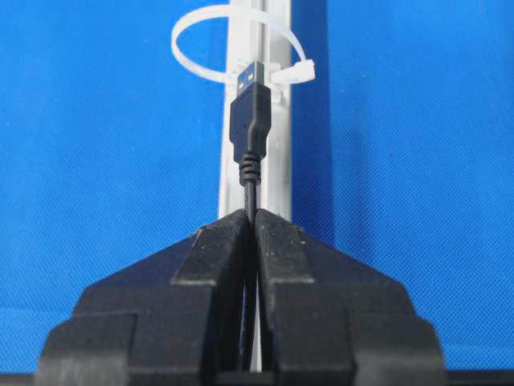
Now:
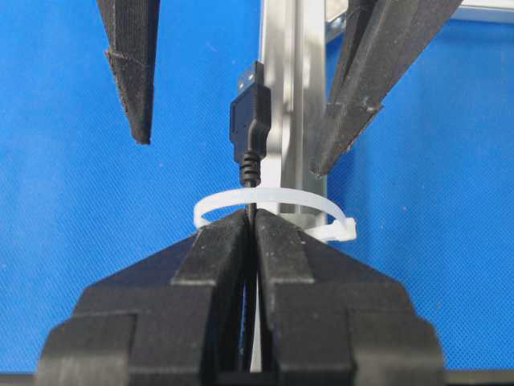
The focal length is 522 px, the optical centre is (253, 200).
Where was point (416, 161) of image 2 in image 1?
[374, 36]
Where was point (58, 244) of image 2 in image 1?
[55, 104]
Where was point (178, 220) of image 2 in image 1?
[162, 85]
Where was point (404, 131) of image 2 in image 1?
[364, 12]
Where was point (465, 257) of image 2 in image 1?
[416, 114]
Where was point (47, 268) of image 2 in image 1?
[46, 123]
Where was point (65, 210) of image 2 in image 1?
[60, 77]
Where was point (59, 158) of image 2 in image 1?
[53, 34]
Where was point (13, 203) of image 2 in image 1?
[13, 72]
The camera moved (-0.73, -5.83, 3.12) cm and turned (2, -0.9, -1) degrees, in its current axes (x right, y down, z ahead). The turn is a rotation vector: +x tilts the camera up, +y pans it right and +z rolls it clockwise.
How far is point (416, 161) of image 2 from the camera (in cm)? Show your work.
Same point in image 1: (374, 36)
Lens distortion: small
Corrected for the turn = (374, 36) rotated by (-2, 0.9, 1) degrees = (384, 57)
Parallax in y = 57 − 161 = -104 px
Pixels from centre = 57 − 200 = -143 px
Depth = (focal length × move down − pixels from centre × move ahead) ÷ parallax = (522 × (-5.83) − (-143) × 3.12) ÷ (-104) = (-3043.26 − (-446.16)) ÷ (-104) = -2597.1 ÷ (-104) = 25.0 cm
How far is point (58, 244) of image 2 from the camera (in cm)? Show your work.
Same point in image 1: (55, 104)
Lens distortion: small
Corrected for the turn = (55, 104) rotated by (-2, 0.9, 1) degrees = (67, 120)
Parallax in y = 120 − 244 = -124 px
Pixels from centre = 120 − 200 = -80 px
Depth = (focal length × move down − pixels from centre × move ahead) ÷ parallax = (522 × (-5.83) − (-80) × 3.12) ÷ (-124) = (-3043.26 − (-249.6)) ÷ (-124) = -2793.66 ÷ (-124) = 22.5 cm
